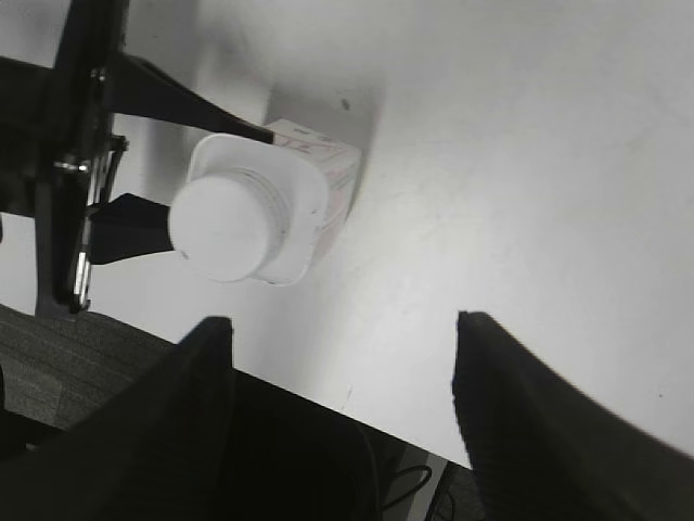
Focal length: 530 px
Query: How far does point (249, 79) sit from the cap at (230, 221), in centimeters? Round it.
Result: Around 14 cm
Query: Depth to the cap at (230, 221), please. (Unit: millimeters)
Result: Around 186 mm
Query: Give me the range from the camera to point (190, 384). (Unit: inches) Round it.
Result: Around 4 in
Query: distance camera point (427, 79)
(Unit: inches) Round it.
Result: Around 11 in
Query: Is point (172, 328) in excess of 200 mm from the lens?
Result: Yes
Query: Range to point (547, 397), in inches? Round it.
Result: Around 3 in
